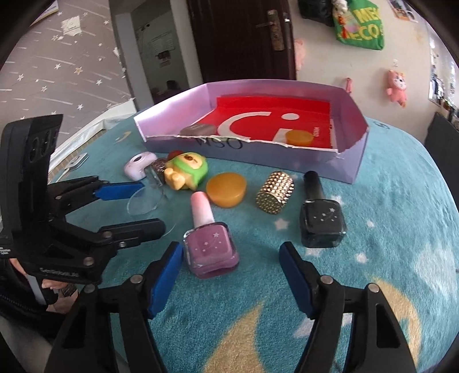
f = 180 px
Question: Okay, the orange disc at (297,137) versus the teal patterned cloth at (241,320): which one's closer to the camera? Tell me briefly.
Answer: The teal patterned cloth.

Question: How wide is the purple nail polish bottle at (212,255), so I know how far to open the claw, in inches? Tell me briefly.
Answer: Best guess: 1.3 inches.

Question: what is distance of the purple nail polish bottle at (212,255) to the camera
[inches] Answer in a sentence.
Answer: That's 4.2 inches.

